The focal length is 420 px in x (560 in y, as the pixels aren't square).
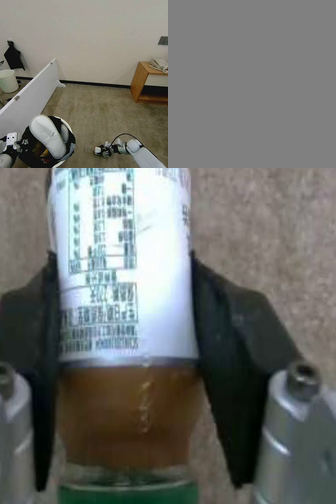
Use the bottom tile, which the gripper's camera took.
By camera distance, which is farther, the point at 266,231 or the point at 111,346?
the point at 266,231

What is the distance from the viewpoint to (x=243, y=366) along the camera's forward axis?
3.73 inches

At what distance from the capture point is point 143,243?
11.4 cm

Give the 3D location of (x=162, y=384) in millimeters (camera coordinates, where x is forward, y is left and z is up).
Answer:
(111, 2, -9)

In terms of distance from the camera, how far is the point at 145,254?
4.48 inches

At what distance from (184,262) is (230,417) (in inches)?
1.49

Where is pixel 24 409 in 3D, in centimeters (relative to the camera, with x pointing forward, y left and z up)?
(7.8, 2.8, -1.1)

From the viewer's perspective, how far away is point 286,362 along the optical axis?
0.093 meters

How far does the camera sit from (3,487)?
75mm

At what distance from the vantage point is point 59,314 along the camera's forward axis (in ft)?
0.364

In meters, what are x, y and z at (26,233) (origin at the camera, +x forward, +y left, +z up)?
(0.160, 0.056, 0.031)

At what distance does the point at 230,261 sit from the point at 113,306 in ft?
0.242

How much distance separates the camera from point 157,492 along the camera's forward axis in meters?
0.107

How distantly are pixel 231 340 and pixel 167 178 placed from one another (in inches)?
1.68

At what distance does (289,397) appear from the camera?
0.088m

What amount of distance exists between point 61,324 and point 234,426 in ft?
0.158

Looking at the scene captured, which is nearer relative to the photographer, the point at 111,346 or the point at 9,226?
the point at 111,346

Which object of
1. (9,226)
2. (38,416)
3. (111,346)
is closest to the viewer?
(38,416)

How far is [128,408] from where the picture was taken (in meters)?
0.109

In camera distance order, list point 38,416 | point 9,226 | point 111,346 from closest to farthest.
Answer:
point 38,416 < point 111,346 < point 9,226

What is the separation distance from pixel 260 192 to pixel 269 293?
0.112ft

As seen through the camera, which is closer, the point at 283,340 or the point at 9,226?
the point at 283,340
